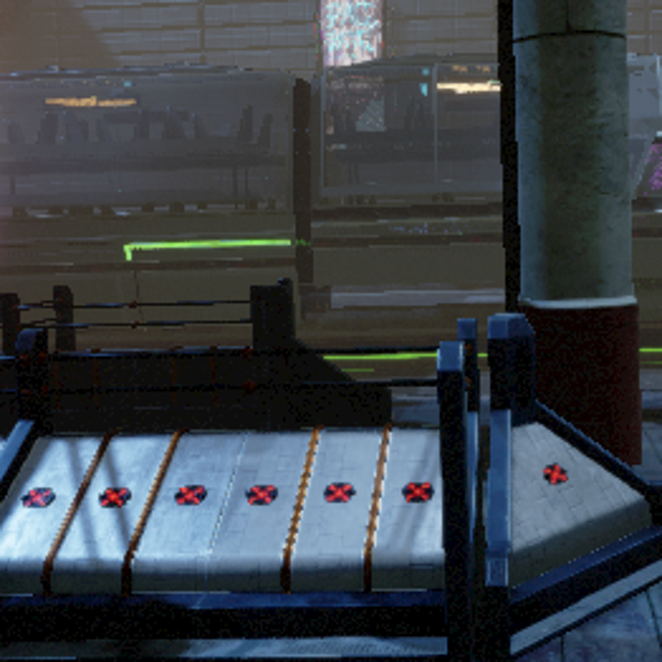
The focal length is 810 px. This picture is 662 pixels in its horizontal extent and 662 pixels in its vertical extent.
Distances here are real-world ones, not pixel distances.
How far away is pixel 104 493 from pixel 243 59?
31532mm

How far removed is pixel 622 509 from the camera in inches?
157

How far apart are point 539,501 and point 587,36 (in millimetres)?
2983

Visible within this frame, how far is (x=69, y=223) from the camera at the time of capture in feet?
55.5

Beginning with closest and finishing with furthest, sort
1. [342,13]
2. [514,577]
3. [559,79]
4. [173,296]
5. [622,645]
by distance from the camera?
[622,645] < [514,577] < [559,79] < [173,296] < [342,13]

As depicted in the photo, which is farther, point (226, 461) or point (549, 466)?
point (226, 461)

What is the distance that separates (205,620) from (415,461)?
114 cm

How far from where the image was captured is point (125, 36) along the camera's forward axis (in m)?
34.5

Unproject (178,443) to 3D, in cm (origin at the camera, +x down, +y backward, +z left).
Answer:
(55, -446, 72)

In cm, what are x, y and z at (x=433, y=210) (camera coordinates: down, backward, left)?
(-230, -1509, -201)

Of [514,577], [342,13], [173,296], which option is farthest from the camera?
[342,13]

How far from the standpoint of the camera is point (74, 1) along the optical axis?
34.8 m

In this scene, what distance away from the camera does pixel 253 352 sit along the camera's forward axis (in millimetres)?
4405

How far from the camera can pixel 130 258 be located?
16.7m

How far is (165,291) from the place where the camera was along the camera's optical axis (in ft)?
54.8

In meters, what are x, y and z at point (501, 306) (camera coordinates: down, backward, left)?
(-0.57, -17.88, -3.93)

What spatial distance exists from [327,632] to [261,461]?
939mm

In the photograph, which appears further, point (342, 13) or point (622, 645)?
point (342, 13)

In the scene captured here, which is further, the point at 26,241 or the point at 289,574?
the point at 26,241

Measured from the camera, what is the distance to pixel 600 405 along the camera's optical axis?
5.14 metres

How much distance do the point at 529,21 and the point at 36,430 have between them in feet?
12.4

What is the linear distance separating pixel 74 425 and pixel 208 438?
4.03 metres

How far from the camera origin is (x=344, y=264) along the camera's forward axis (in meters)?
15.7
